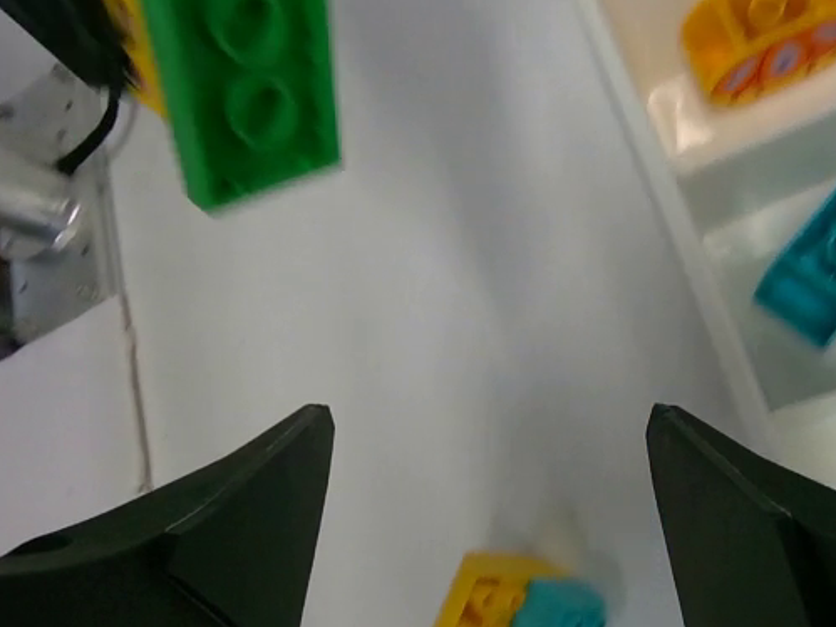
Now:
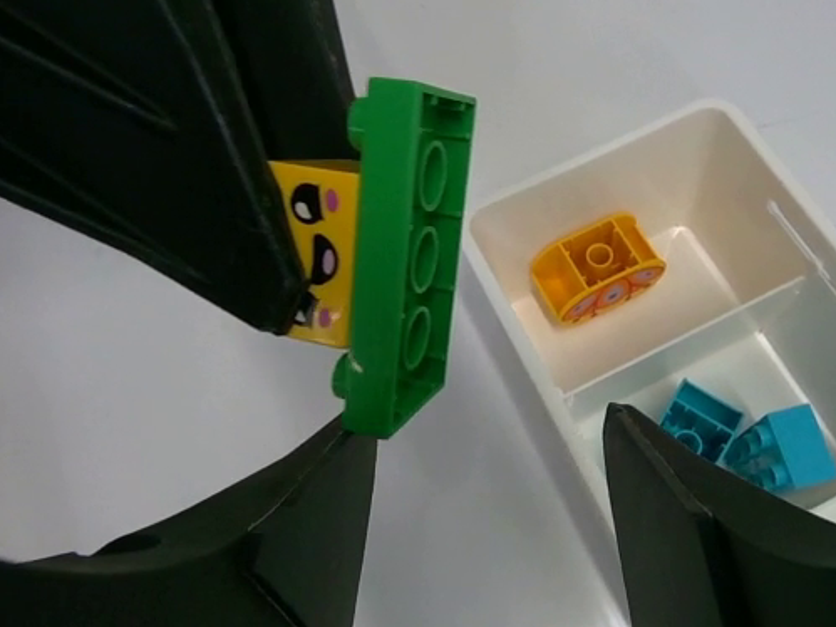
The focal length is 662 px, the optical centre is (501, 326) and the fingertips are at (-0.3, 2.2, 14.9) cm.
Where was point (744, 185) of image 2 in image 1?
out of view
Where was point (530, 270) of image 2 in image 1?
[680, 35]
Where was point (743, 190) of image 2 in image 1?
out of view
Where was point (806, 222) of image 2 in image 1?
out of view
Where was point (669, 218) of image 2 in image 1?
out of view
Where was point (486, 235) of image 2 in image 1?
out of view
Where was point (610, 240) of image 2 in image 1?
out of view
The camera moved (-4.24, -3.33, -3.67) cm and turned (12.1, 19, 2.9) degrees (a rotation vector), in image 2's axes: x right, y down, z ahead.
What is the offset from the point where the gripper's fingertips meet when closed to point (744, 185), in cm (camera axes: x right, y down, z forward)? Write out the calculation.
Match in image 1: out of view, so can't triangulate
Estimated depth ~ 30.8 cm
Right of the camera = (x - centre x) * depth / focal length = (744 - 501) * 30.8 / 662 = 11.3 cm
Down from the camera = (y - centre y) * depth / focal length = (185 - 326) * 30.8 / 662 = -6.6 cm
Offset = (right, down, depth) - fingertips = (11.3, -6.6, 30.8) - (-0.3, 2.2, 14.9) = (11.6, -8.8, 15.9) cm
Would closing now pinch that exact spot? no
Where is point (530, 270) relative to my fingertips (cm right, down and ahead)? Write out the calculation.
Match in image 1: (680, 35)
Lens distortion: small
Corrected for the turn = (680, 35) rotated by (-12.1, -19, -2.9) degrees = (441, 194)
Shift in x = 441 - 530 = -89 px
Pixels from centre = 441 - 501 = -60 px
Depth = (focal length * move right - pixels from centre * move ahead) / shift = (662 * (-4.24) - (-60) * (-3.67)) / (-89) = (-2806.88 - 220.2) / (-89) = -3027.08 / (-89) = 34.0 cm
Right of the camera = (x - centre x) * depth / focal length = (530 - 501) * 34.0 / 662 = 1.5 cm
Down from the camera = (y - centre y) * depth / focal length = (270 - 326) * 34.0 / 662 = -2.9 cm
Offset = (right, down, depth) - fingertips = (1.5, -2.9, 34.0) - (-0.3, 2.2, 14.9) = (1.8, -5.1, 19.1) cm
Would closing now pinch that exact spot? no
